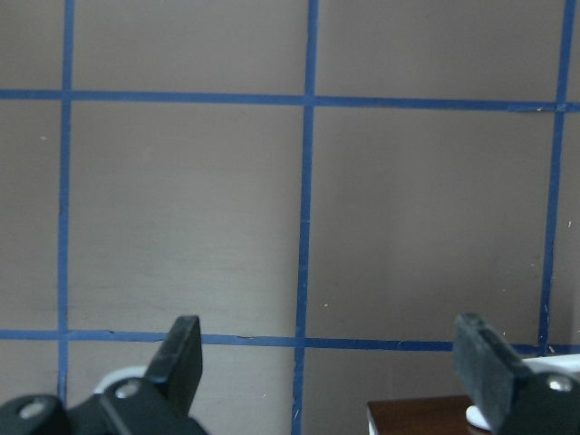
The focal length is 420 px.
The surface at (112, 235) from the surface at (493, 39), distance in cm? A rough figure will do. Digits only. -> 42
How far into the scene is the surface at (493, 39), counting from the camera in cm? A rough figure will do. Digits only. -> 40
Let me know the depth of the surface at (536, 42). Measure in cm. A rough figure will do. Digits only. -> 40
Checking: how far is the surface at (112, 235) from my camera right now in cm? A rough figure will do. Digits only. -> 42
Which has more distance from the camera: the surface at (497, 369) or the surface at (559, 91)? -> surface at (559, 91)
